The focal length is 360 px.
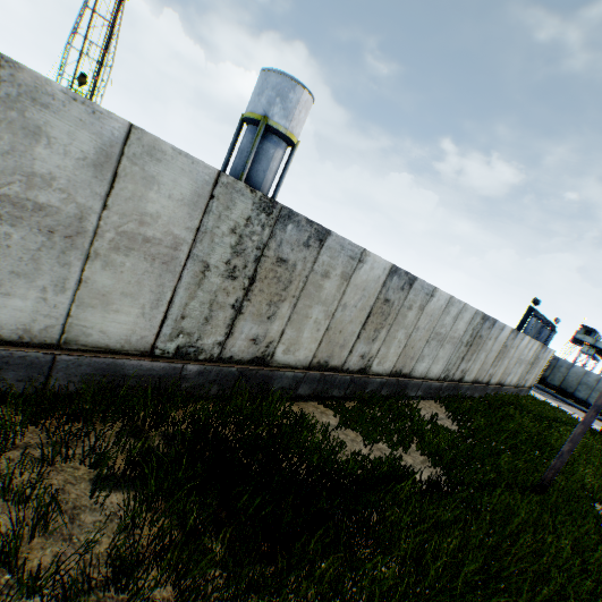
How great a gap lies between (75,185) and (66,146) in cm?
39

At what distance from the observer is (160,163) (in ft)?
15.0

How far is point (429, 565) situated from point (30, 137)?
684 centimetres

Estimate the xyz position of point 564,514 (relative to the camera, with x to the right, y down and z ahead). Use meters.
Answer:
(5.96, 4.84, 8.14)

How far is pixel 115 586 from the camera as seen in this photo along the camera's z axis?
3.02 m

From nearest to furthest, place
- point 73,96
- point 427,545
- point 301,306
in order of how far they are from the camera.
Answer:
point 73,96 → point 427,545 → point 301,306

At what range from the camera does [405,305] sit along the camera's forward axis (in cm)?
971

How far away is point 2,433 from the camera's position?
12.2ft

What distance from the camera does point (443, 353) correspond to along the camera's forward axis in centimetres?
1271

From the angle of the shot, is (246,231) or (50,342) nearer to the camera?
(50,342)

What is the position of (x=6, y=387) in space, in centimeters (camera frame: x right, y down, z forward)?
(-364, 107, 439)

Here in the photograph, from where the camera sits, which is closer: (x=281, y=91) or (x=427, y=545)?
(x=427, y=545)

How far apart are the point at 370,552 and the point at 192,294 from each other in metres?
4.17

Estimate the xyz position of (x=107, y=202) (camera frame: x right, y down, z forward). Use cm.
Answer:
(-232, -117, 435)

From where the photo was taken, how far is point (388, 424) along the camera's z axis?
29.4 ft

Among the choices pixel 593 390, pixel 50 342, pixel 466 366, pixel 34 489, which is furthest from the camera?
pixel 593 390

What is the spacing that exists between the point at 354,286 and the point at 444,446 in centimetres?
465

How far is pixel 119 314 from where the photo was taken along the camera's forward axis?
4972mm

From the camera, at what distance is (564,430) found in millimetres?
16573

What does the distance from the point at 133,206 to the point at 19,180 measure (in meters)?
1.13

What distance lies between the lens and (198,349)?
6.05 m

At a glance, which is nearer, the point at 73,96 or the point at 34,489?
the point at 34,489

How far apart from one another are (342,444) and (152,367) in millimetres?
3862
